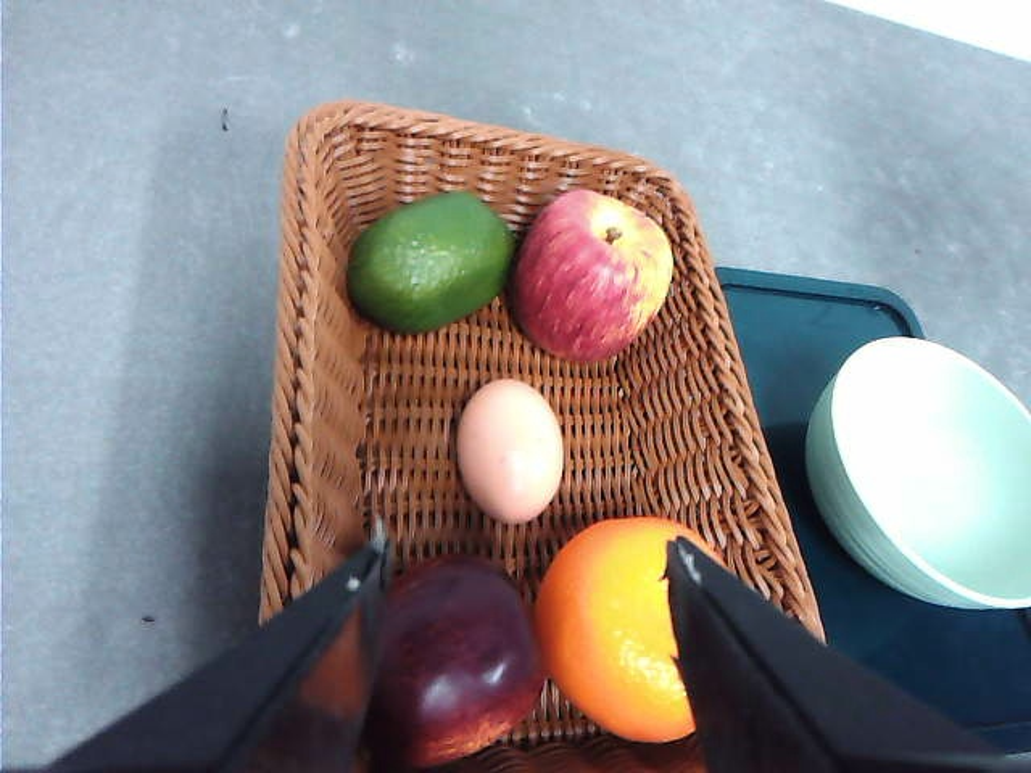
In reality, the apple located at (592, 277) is 2.7 in wide.
